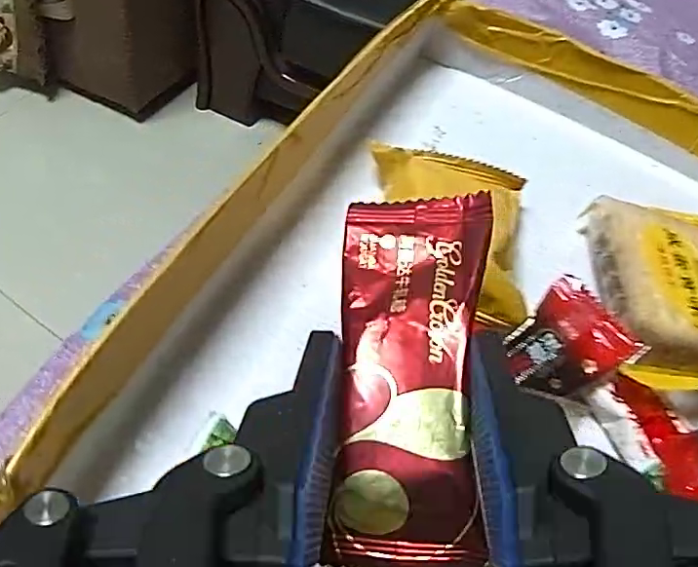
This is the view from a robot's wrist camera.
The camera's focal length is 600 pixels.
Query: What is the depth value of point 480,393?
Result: roughly 102 millimetres
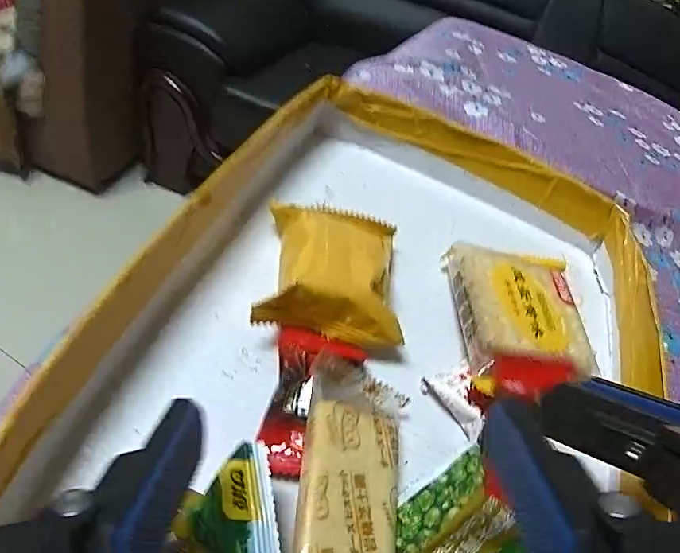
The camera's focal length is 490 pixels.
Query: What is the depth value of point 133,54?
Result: roughly 1127 millimetres
